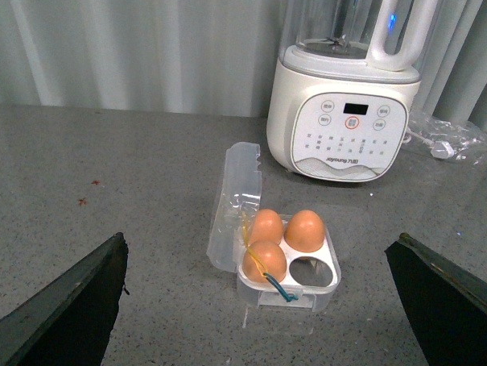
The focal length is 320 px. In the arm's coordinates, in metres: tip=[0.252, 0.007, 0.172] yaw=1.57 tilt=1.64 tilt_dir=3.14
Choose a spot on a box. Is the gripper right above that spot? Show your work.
Box: at (326, 284)
Where the gripper would land: below the image
Offset right in the image ≈ 0.087 m
Offset up in the image ≈ 0.143 m
Image right, in the arm's axes = (cos(yaw), sin(yaw)) = (cos(1.57), sin(1.57)) = (0.001, 1.000)
Image up, in the arm's axes = (-sin(yaw), cos(yaw)) = (-1.000, 0.001)
Move = offset right × image right + offset up × image up = 0.087 × (0.001, 1.000) + 0.143 × (-1.000, 0.001) = (-0.143, 0.087) m
New position = tip + move = (0.252, 0.007) + (-0.143, 0.087) = (0.109, 0.094) m
Length of the move = √((-0.143)² + 0.087²) = 0.167 m
Lined up (within 0.02 m)? 0.167 ≥ 0.02, so no
